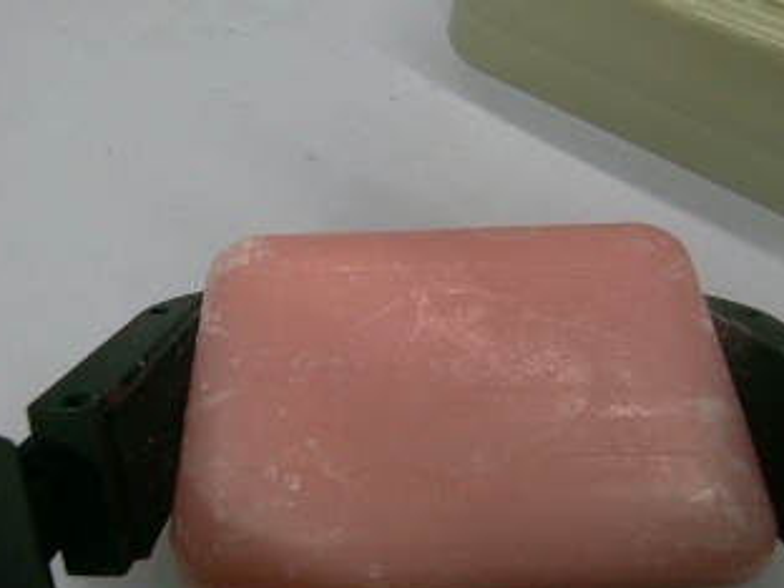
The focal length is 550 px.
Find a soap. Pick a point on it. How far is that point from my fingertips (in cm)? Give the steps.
Where the fingertips would meet: at (441, 333), depth ~ 11.2 cm
Soap: at (468, 435), depth ~ 6.6 cm
Forward = object depth - fingertip depth = 6.6 - 11.2 = -4.6 cm
Right of the fingertips ~ 0.0 cm
Down from the fingertips ~ 1.0 cm
Total distance = sqrt(forward**2 + right**2 + down**2) = sqrt((-4.6)**2 + 0.0**2 + 1.0**2) = 4.7 cm
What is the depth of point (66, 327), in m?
0.111
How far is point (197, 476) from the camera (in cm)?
6.6
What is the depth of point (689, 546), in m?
0.061
